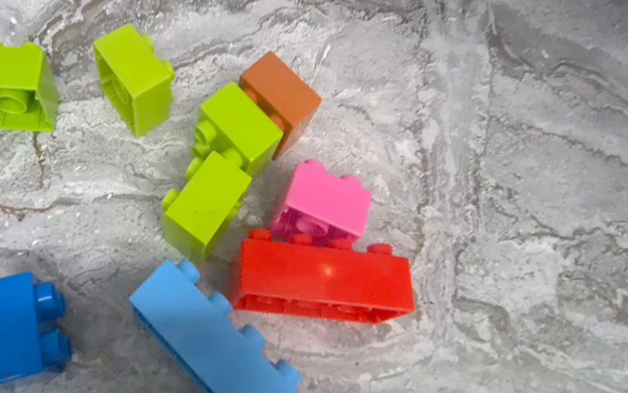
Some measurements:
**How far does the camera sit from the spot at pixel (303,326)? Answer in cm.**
about 18.5 centimetres

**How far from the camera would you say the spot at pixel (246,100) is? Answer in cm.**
about 17.9 centimetres

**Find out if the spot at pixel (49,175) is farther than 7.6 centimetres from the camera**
yes

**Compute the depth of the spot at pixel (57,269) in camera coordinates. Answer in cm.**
about 15.7 centimetres

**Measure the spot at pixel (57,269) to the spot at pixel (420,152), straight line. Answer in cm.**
about 18.2 centimetres

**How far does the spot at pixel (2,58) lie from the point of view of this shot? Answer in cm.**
about 15.0 centimetres

